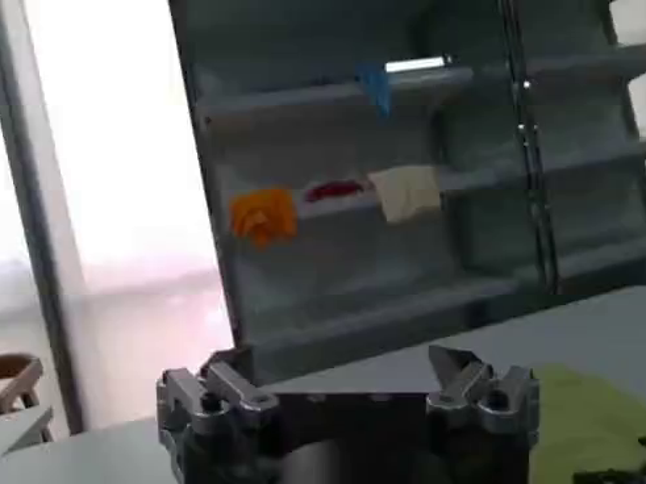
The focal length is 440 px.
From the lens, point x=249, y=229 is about 122 cm away.
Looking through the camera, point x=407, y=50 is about 175 cm away.
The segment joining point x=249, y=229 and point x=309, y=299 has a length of 52 cm.
